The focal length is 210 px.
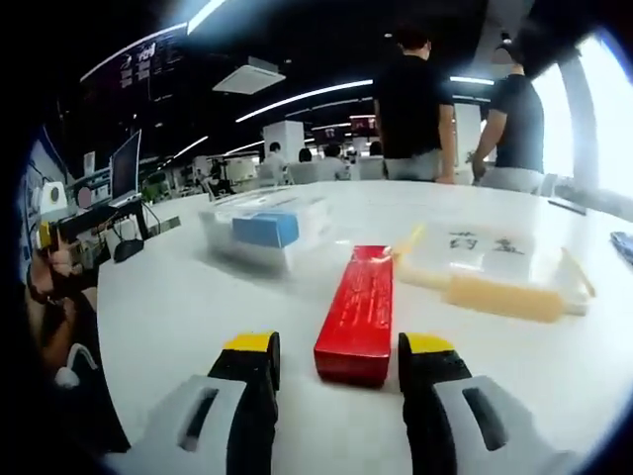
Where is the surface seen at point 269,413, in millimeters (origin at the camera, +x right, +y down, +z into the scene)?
(-27, 71, 60)

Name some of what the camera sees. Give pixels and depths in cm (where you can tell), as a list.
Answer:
- clear plastic storage container [265,236]
- long red medicine box [358,309]: 12.4 cm
- white table [179,297]: 18.4 cm

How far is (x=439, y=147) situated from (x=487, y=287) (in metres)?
0.961

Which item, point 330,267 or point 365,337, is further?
point 330,267

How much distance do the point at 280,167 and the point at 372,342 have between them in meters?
3.392

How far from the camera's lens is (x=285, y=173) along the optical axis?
3.164 metres

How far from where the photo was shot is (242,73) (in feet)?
7.015

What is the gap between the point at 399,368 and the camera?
9.9 cm

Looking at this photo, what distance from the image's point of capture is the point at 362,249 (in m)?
0.209

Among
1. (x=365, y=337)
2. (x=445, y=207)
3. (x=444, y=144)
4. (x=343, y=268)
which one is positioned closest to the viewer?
(x=365, y=337)

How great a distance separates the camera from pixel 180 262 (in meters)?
0.270

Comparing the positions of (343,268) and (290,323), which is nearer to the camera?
(290,323)

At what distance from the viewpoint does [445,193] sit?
0.651m

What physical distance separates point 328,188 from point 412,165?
1.581 ft

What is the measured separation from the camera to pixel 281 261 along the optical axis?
22.1cm

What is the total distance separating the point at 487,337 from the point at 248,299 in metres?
0.211

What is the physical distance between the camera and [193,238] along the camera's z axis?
37.6 centimetres

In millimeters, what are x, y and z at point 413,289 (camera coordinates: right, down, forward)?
(74, 47, 182)
